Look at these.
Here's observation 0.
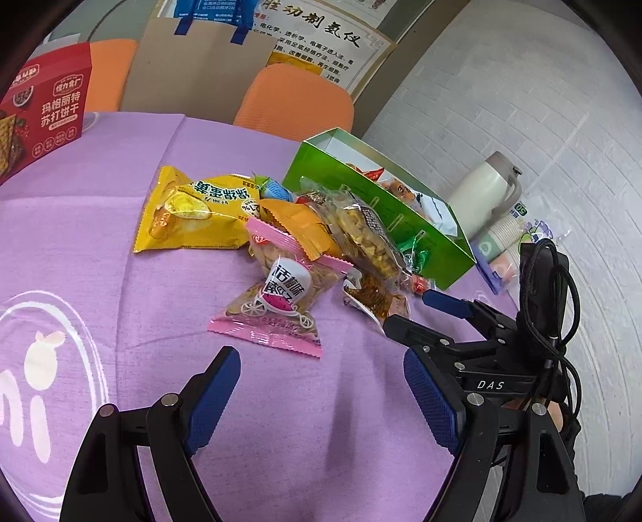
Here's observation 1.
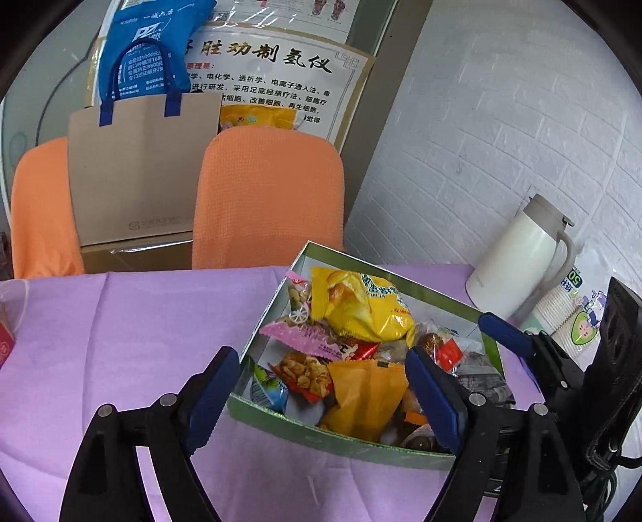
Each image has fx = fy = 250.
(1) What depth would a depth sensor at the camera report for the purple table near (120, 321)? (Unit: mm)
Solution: 211 millimetres.
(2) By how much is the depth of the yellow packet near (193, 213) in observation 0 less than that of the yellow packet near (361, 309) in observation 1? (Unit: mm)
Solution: 49 millimetres.
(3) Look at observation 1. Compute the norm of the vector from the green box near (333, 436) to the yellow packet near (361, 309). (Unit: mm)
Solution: 101 millimetres.
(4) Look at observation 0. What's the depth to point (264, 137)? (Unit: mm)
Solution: 382 millimetres.
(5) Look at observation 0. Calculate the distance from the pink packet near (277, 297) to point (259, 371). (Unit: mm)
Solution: 49 millimetres.
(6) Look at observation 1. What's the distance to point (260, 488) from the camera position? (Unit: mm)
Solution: 147 millimetres.
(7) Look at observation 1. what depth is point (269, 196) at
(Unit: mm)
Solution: 522 millimetres.
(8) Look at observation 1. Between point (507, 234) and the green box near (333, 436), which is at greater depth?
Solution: Point (507, 234).
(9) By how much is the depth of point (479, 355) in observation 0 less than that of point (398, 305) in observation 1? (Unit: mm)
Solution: 72 millimetres.
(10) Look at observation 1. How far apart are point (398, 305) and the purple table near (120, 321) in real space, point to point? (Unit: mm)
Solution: 297 millimetres.
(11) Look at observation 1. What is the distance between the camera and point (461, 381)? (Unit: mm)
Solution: 187 millimetres.
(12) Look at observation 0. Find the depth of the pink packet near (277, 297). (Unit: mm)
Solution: 140 millimetres.
